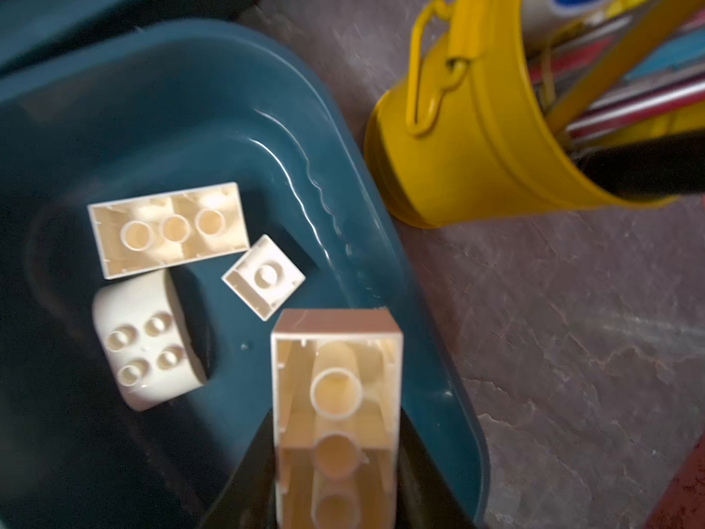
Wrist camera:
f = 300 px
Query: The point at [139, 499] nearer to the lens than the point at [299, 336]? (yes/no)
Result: No.
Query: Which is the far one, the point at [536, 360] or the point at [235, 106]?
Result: The farther one is the point at [536, 360].
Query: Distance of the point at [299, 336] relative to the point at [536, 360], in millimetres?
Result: About 243 mm apart.
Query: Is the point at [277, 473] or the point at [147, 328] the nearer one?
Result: The point at [277, 473] is nearer the lens.
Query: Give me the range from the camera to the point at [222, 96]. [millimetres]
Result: The depth is 129 mm.
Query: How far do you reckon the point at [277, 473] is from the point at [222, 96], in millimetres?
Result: That's roughly 138 mm.
